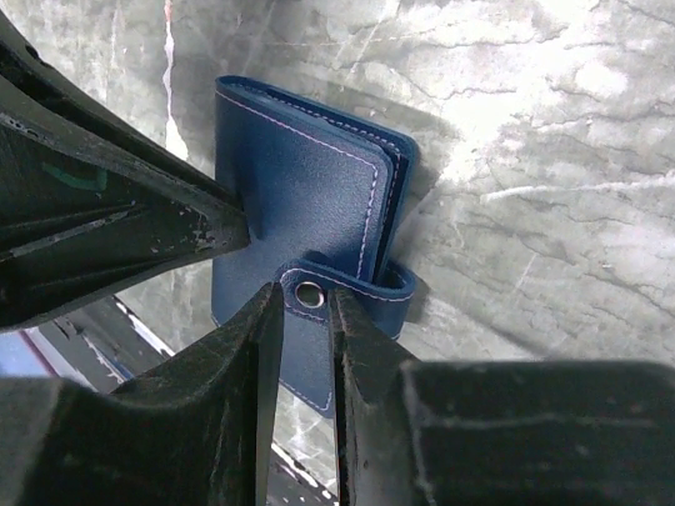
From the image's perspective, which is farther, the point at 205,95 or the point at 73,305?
the point at 205,95

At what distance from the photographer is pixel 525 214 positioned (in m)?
0.127

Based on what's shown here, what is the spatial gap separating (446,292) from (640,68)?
0.077 meters

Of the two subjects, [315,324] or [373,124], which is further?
[315,324]

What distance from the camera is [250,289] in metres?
0.183

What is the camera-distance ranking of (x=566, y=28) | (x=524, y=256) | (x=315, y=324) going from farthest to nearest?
(x=315, y=324) > (x=524, y=256) > (x=566, y=28)

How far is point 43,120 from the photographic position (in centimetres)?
11.8

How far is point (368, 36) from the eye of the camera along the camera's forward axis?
0.445ft

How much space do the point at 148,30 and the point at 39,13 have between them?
97mm

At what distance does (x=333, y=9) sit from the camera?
139 millimetres

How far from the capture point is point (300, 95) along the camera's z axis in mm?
158

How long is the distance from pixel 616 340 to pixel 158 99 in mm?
190

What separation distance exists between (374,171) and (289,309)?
0.190 feet

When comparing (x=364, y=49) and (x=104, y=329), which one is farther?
(x=104, y=329)

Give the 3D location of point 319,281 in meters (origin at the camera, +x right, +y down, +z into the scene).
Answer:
(-0.006, 0.009, 0.148)

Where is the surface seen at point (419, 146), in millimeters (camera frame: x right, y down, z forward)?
(23, -30, 139)

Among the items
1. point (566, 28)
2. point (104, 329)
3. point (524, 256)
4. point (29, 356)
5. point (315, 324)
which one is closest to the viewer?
point (566, 28)

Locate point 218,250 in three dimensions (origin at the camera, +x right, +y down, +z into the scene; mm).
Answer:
(-38, -1, 157)

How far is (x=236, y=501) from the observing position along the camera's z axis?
2.90 inches

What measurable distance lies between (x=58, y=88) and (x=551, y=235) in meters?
0.139

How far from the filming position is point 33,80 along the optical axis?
0.129m

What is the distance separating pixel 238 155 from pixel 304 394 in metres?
0.093

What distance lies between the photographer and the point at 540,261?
0.130 metres
